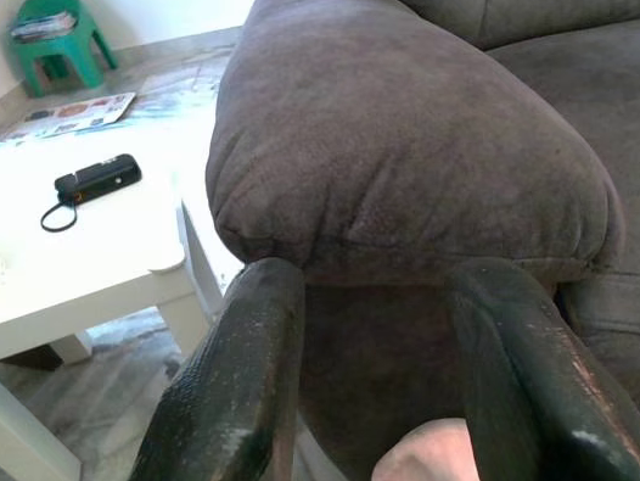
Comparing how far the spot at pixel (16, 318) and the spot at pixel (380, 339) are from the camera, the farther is the spot at pixel (16, 318).
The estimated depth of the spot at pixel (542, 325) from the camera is 2.6 inches.
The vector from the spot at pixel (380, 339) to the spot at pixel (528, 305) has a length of 10.7 inches.
